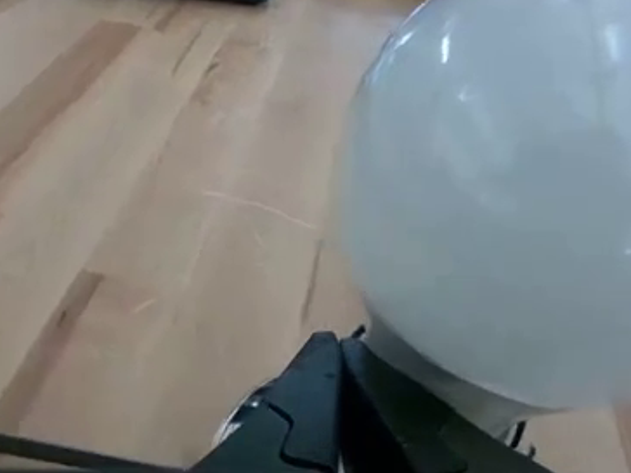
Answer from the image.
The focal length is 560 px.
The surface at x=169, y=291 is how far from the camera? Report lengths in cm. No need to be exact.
23 cm
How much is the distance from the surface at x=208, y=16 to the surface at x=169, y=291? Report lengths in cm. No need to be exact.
30 cm
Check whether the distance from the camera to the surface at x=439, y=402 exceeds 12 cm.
nope
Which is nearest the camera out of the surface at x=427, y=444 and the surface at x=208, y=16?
the surface at x=427, y=444
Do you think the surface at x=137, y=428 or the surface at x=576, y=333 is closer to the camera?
the surface at x=576, y=333
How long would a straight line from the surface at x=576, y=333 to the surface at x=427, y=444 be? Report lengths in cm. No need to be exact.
3 cm
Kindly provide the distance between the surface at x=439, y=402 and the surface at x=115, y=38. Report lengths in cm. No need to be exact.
39 cm
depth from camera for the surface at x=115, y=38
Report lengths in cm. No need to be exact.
39 cm
